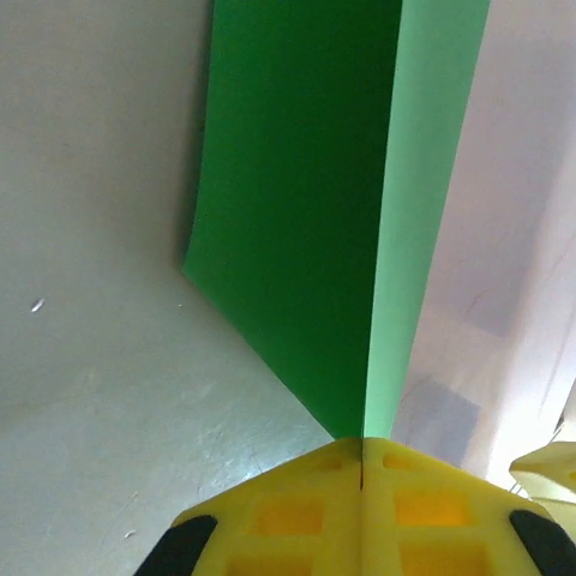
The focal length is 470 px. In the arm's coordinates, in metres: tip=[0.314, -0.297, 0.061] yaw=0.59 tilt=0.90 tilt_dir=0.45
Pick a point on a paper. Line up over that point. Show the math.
Paper: pixel (306, 216)
Going straight down, the gripper lands at: (227, 374)
Offset right in the picture ≈ 0.002 m
Offset up in the picture ≈ 0.049 m
Picture right, in the arm's axes = (cos(yaw), sin(yaw)) = (cos(0.59), sin(0.59)) = (0.831, 0.556)
Picture up, in the arm's axes = (-sin(yaw), cos(yaw)) = (-0.556, 0.831)
Move = offset right × picture right + offset up × picture up = 0.002 × (0.831, 0.556) + 0.049 × (-0.556, 0.831) = (-0.026, 0.042) m
New position = tip + move = (0.314, -0.297) + (-0.026, 0.042) = (0.288, -0.255) m
Length of the move = √((-0.026)² + 0.042²) = 0.049 m
Lined up before the move (within 0.02 m)? 0.049 ≥ 0.02, so no
